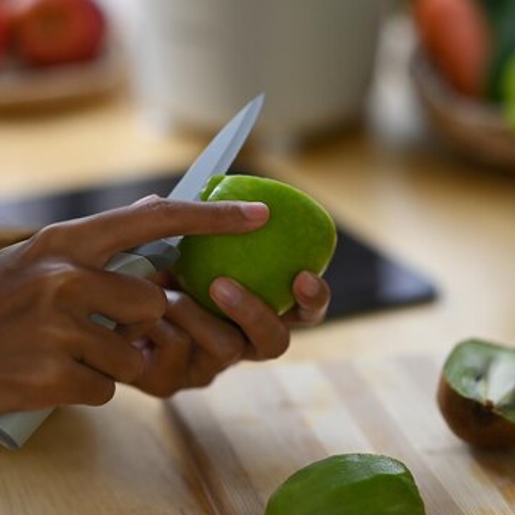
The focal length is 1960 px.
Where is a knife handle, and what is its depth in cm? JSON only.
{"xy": [117, 264], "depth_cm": 86.6}
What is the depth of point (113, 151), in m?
1.450
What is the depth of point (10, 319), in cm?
83.8
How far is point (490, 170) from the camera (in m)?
1.402
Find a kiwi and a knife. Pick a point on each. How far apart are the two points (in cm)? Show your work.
Kiwi: at (495, 394), depth ~ 93.7 cm
Knife: at (145, 255), depth ~ 88.6 cm
Gap in the image plane ~ 17.7 cm
Depth gap = 93.7 - 88.6 = 5.1 cm
Straight-line distance = sqrt(gap in the image plane**2 + depth gap**2) = sqrt(17.7**2 + 5.1**2) = 18.4 cm
